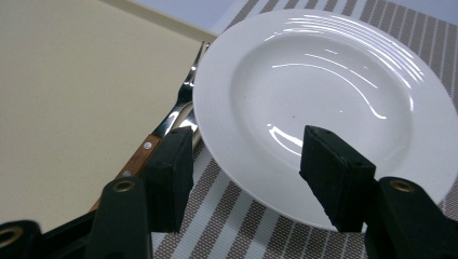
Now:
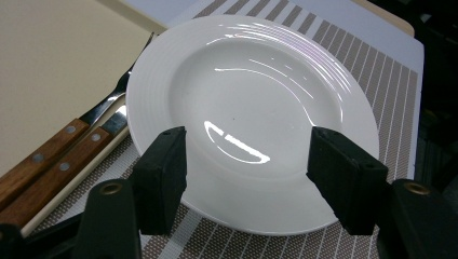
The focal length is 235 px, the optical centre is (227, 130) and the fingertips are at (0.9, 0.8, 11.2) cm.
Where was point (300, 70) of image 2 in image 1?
[360, 60]
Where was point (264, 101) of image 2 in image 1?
[323, 96]
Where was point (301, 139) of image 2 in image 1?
[368, 133]
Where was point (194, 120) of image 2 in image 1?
[257, 121]
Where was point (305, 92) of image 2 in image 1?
[366, 82]
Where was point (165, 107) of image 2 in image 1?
[230, 113]
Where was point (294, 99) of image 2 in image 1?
[354, 91]
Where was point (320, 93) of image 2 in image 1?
[384, 82]
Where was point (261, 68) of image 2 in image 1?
[318, 61]
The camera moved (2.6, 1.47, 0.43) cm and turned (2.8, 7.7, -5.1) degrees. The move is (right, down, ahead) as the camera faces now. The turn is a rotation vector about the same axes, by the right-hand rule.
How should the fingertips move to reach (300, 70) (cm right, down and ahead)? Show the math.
Match in image 1: (360, 60)
Lens distortion: small
Without the rotation = (360, 60) rotated by (-2.8, -7.7, 5.1) degrees = (324, 86)
Shift in x = 324 - 300 = 24 px
Pixels from centre = 324 - 227 = 97 px
Depth = (focal length × move right - pixels from centre × move ahead) / shift = (235 × 2.6 - 97 × 0.43) / 24 = (611 - 41.71) / 24 = 569.29 / 24 = 23.7 cm
Right of the camera = (x - centre x) × depth / focal length = (300 - 227) × 23.7 / 235 = 7.4 cm
Down from the camera = (y - centre y) × depth / focal length = (70 - 130) × 23.7 / 235 = -6.1 cm
Offset = (right, down, depth) - fingertips = (7.4, -6.1, 23.7) - (0.9, 0.8, 11.2) = (6.5, -6.9, 12.5) cm
Between the fingers? no
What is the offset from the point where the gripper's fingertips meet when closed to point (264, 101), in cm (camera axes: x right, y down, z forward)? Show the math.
Match in image 1: (323, 96)
Lens distortion: small
Without the rotation = (323, 96) rotated by (-2.8, -7.7, 5.1) degrees = (289, 116)
Shift in x = 289 - 264 = 25 px
Pixels from centre = 289 - 227 = 62 px
Depth = (focal length × move right - pixels from centre × move ahead) / shift = (235 × 2.6 - 62 × 0.43) / 25 = (611 - 26.66) / 25 = 584.34 / 25 = 23.4 cm
Right of the camera = (x - centre x) × depth / focal length = (264 - 227) × 23.4 / 235 = 3.7 cm
Down from the camera = (y - centre y) × depth / focal length = (101 - 130) × 23.4 / 235 = -2.9 cm
Offset = (right, down, depth) - fingertips = (3.7, -2.9, 23.4) - (0.9, 0.8, 11.2) = (2.8, -3.7, 12.2) cm
Between the fingers? no
